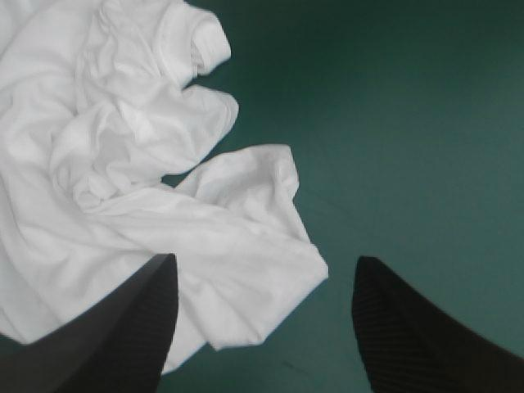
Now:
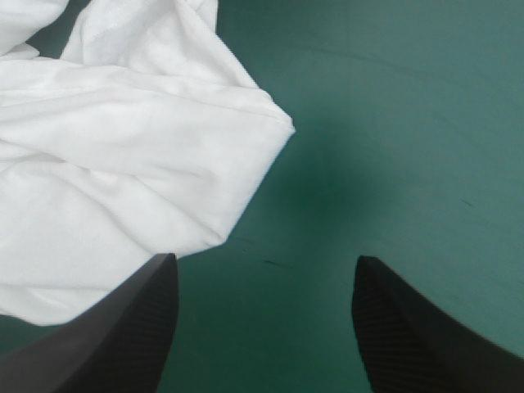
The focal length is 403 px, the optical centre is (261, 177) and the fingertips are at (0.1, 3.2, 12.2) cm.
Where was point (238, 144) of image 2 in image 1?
[291, 277]
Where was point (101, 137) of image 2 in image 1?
[197, 251]
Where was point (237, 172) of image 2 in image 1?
[286, 296]
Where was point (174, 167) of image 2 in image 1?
[245, 284]
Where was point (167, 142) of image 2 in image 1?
[243, 265]
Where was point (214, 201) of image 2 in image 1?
[265, 312]
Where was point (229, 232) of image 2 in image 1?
[267, 336]
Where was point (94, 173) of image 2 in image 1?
[184, 273]
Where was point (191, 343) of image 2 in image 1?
out of view
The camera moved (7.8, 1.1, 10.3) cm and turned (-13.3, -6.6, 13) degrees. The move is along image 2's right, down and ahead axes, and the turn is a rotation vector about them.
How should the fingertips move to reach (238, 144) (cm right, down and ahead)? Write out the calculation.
In image 1: (291, 277)
Lens distortion: small
With the camera's turn undone = (291, 277) rotated by (13.3, 6.6, -13) degrees = (348, 169)
Parallax in x = 348 - 238 = 110 px
Pixels from centre = 348 - 261 = 87 px
Depth = (focal length · move right - pixels from centre · move ahead) / parallax = (403 · 7.8 - 87 · 10.3) / 110 = (3143.4 - 896.1) / 110 = 2247.3 / 110 = 20.4 cm
Right of the camera = (x - centre x) · depth / focal length = (238 - 261) · 20.4 / 403 = -1.2 cm
Down from the camera = (y - centre y) · depth / focal length = (144 - 177) · 20.4 / 403 = -1.7 cm
Offset = (right, down, depth) - fingertips = (-1.2, -1.7, 20.4) - (0.1, 3.2, 12.2) = (-1.3, -4.9, 8.2) cm
Would closing now pinch that exact spot? no
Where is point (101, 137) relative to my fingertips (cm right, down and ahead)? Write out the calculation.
In image 1: (197, 251)
Lens distortion: small
With the camera's turn undone = (197, 251) rotated by (13.3, 6.6, -13) degrees = (252, 164)
Parallax in x = 252 - 101 = 151 px
Pixels from centre = 252 - 261 = -9 px
Depth = (focal length · move right - pixels from centre · move ahead) / parallax = (403 · 7.8 - (-9) · 10.3) / 151 = (3143.4 - (-92.7)) / 151 = 3236.1 / 151 = 21.4 cm
Right of the camera = (x - centre x) · depth / focal length = (101 - 261) · 21.4 / 403 = -8.5 cm
Down from the camera = (y - centre y) · depth / focal length = (137 - 177) · 21.4 / 403 = -2.1 cm
Offset = (right, down, depth) - fingertips = (-8.5, -2.1, 21.4) - (0.1, 3.2, 12.2) = (-8.6, -5.3, 9.2) cm
Would closing now pinch that exact spot? no
